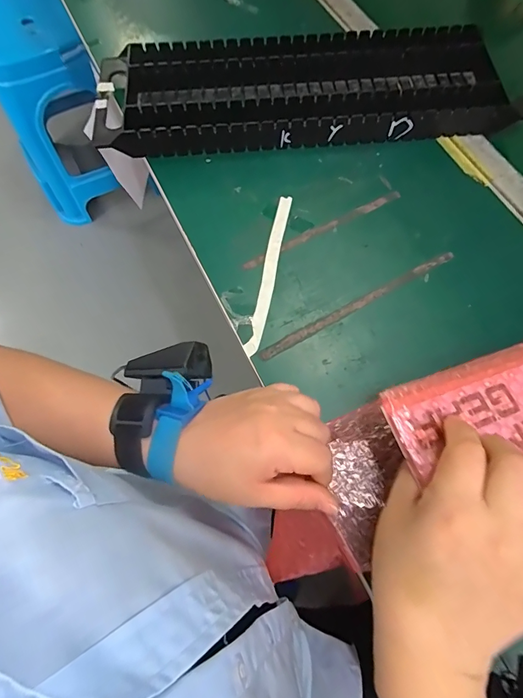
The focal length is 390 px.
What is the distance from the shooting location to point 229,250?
37.3 cm

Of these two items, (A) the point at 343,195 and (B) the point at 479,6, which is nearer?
(A) the point at 343,195

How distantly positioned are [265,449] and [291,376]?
95 mm

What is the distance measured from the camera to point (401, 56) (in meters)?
0.422

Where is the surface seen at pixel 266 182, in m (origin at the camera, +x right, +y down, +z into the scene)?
(0.006, -0.171, 0.399)

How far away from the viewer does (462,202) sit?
38.4cm

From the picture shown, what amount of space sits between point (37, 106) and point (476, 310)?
1154mm

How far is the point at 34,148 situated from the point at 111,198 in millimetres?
248

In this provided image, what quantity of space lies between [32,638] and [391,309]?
0.316 m

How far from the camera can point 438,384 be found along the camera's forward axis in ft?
0.873

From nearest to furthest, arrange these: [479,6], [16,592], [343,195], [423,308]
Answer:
[16,592]
[423,308]
[343,195]
[479,6]

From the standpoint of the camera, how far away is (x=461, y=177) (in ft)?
1.298

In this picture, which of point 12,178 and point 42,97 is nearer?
point 42,97

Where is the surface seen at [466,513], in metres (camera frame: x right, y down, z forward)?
(0.101, 0.081, 0.189)

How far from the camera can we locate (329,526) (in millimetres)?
288

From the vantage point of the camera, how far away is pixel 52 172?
3.799 ft

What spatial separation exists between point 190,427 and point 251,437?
49 mm

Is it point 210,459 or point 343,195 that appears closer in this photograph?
point 210,459

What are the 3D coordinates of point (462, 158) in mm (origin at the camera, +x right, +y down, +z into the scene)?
(214, -202, 402)

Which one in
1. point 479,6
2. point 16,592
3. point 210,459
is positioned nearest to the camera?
point 16,592

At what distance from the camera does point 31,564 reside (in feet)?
0.534

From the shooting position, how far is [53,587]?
16.4cm

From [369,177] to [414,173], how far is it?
4.9 cm
